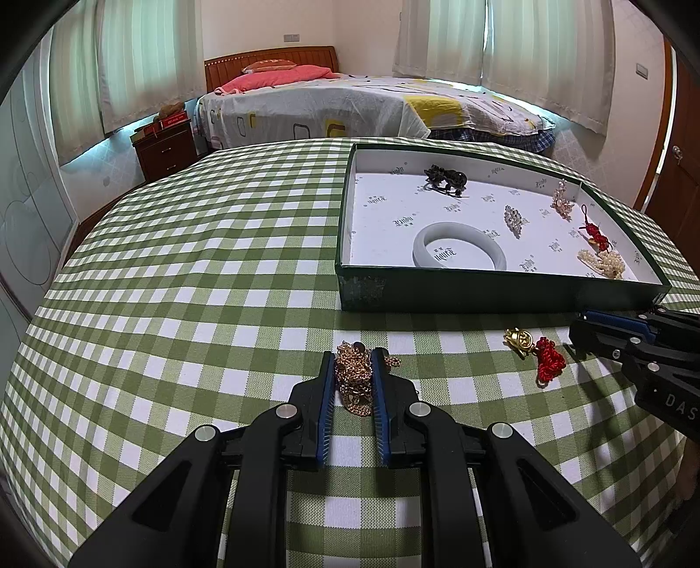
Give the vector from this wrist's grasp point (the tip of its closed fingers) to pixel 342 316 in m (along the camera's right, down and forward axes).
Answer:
(-0.006, -0.021, 0.021)

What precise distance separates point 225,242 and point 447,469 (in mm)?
216

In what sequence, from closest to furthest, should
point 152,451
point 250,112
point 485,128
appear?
point 152,451
point 485,128
point 250,112

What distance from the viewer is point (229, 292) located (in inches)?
6.54

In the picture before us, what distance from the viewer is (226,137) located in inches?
48.99

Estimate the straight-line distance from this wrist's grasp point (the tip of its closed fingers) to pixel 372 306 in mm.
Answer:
34

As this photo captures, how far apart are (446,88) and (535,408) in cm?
169.7

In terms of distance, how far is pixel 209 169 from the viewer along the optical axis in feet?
1.125

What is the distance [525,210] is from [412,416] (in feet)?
0.896

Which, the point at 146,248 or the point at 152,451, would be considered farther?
the point at 146,248

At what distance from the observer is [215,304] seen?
15.9 centimetres

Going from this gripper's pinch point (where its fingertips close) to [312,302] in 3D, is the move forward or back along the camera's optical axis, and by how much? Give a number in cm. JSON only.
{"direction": "forward", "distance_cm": 2.9}

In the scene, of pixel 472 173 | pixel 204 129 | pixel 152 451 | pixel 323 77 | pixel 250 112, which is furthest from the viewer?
pixel 323 77

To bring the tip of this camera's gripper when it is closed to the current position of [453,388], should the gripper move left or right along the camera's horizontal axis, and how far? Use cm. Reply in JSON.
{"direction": "right", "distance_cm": 4.9}

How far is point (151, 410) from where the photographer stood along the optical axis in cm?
10.6

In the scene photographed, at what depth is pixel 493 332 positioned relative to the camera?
142 mm

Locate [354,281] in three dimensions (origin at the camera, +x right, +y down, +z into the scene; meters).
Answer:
(0.000, -0.006, 0.133)

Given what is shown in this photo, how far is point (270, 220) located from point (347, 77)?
240.2 cm

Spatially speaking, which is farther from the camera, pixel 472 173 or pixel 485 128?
pixel 485 128

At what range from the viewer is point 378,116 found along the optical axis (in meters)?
0.521

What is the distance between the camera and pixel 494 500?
0.150 feet

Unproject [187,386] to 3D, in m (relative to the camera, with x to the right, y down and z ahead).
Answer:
(-0.090, 0.051, 0.119)

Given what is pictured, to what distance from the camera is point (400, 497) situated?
86 millimetres

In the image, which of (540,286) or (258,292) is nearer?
(540,286)

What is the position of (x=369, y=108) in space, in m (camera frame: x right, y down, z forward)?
(0.038, -0.434, 0.525)

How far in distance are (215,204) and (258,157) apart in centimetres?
14.3

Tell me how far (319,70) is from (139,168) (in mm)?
1692
